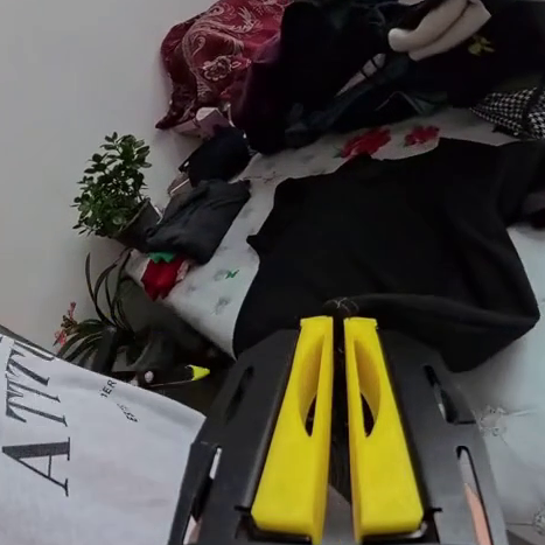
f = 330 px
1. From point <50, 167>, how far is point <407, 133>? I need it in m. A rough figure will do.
approximately 1.8 m
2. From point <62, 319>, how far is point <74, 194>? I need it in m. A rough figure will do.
approximately 0.7 m
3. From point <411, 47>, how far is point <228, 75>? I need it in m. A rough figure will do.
approximately 1.2 m
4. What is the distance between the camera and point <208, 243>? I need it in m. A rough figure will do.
approximately 1.0 m
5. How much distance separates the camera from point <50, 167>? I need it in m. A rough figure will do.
approximately 1.6 m
